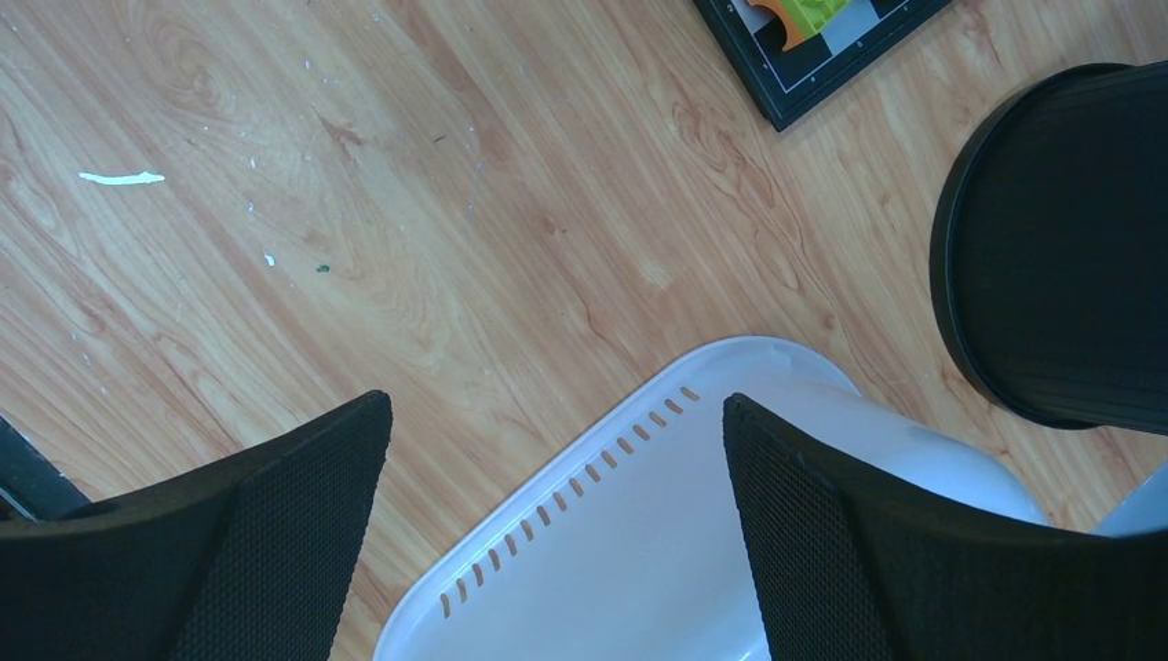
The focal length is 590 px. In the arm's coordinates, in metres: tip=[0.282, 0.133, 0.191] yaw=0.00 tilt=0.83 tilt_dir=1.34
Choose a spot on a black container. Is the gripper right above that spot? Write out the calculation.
Black container: at (1048, 260)
Where the gripper would land: (489, 344)
Error right in the picture ~ 0.296 m
Error up in the picture ~ 0.046 m
Picture right, in the arm's axes = (cos(yaw), sin(yaw)) = (cos(0.00), sin(0.00)) = (1.000, 0.000)
Picture up, in the arm's axes = (-sin(yaw), cos(yaw)) = (0.000, 1.000)
Move = error right * picture right + error up * picture up = 0.296 * (1.000, 0.000) + 0.046 * (0.000, 1.000) = (0.296, 0.046) m
Goal = tip + move = (0.282, 0.133) + (0.296, 0.046) = (0.578, 0.179) m
Length of the move = sqrt(0.296**2 + 0.046**2) = 0.300 m
Lined up (within 0.02 m)? 0.300 >= 0.02, so no
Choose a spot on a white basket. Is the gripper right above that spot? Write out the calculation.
White basket: at (598, 572)
Where the gripper would land: (489, 344)
Error right in the picture ~ 0.042 m
Error up in the picture ~ -0.098 m
Picture right, in the arm's axes = (cos(yaw), sin(yaw)) = (cos(0.00), sin(0.00)) = (1.000, 0.000)
Picture up, in the arm's axes = (-sin(yaw), cos(yaw)) = (0.000, 1.000)
Move = error right * picture right + error up * picture up = 0.042 * (1.000, 0.000) + (-0.098) * (0.000, 1.000) = (0.042, -0.098) m
Goal = tip + move = (0.282, 0.133) + (0.042, -0.098) = (0.324, 0.035) m
Length of the move = sqrt(0.042**2 + (-0.098)**2) = 0.107 m
Lined up (within 0.02 m)? 0.107 >= 0.02, so no
